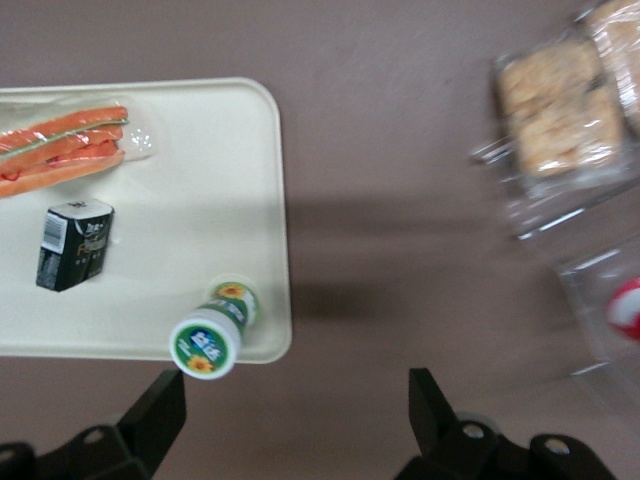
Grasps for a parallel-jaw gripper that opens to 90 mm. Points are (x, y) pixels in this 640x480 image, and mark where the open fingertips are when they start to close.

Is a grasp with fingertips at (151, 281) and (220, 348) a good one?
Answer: No

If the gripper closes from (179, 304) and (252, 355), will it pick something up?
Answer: Yes

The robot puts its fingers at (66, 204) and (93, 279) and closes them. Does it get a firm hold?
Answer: No

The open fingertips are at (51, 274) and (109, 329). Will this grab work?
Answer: No

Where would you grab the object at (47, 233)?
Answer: [[41, 233], [116, 262]]

